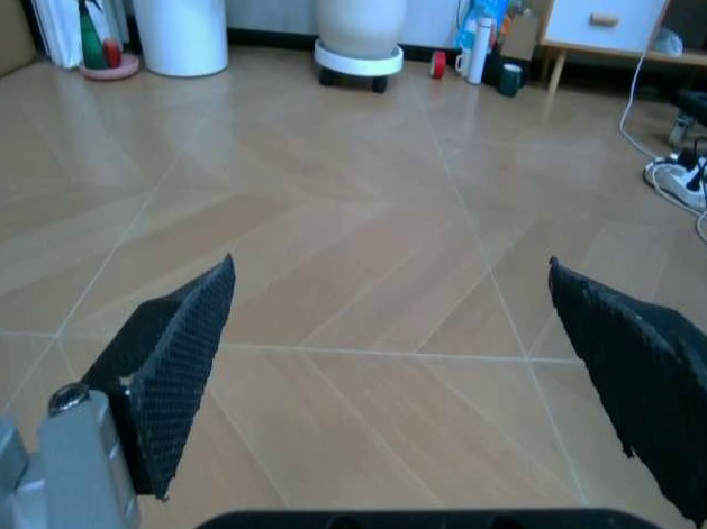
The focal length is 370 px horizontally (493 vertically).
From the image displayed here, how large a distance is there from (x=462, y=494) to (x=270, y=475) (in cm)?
26.4

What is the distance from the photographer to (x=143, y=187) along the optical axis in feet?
3.022

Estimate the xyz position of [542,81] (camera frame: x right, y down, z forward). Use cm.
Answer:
(101.6, -73.8, 193.2)

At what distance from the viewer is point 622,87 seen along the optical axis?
2.004 metres

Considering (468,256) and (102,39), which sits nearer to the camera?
(468,256)

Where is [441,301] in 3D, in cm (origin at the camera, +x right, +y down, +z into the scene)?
(17.9, 5.6, 73.9)

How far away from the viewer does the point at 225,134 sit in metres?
1.164

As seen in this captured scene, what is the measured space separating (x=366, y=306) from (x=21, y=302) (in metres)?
0.626

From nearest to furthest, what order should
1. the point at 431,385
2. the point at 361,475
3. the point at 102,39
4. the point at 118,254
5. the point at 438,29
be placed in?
1. the point at 361,475
2. the point at 431,385
3. the point at 118,254
4. the point at 102,39
5. the point at 438,29

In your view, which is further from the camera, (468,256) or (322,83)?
(322,83)

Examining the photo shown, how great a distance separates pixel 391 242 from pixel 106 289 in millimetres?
592

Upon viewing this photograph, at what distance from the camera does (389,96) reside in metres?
1.550

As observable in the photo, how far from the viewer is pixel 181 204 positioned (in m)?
0.880

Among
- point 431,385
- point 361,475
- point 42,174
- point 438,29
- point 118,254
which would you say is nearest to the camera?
point 361,475

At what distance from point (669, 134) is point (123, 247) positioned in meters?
2.046

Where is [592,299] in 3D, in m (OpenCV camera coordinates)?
(0.068, 0.007, 0.102)

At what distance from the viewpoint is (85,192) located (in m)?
0.884

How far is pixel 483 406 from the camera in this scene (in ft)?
1.935

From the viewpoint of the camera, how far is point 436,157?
118.2cm

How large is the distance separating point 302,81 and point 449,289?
110.8cm

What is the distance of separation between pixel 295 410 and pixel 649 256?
36.93 inches

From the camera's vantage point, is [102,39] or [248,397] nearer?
[248,397]

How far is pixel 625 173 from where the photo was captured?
1235mm
